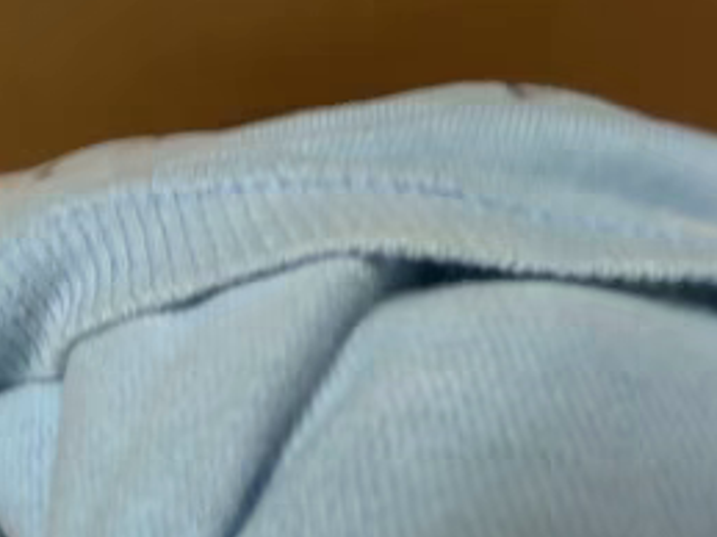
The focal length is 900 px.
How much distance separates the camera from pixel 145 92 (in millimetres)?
270

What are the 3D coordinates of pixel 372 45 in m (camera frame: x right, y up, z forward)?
(0.003, 0.069, 0.283)

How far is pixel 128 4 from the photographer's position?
9.54 inches

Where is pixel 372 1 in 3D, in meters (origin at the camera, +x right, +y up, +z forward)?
(0.003, 0.079, 0.270)

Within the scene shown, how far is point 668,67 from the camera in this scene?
0.34m

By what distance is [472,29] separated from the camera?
0.29 metres

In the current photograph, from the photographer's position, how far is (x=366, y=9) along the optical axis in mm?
271

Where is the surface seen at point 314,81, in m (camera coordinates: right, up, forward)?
(-0.015, 0.060, 0.289)

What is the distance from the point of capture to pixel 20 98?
0.841 feet

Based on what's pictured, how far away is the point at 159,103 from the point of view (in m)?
0.28

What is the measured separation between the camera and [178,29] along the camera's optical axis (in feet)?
0.83

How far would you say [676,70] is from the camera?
1.114 ft
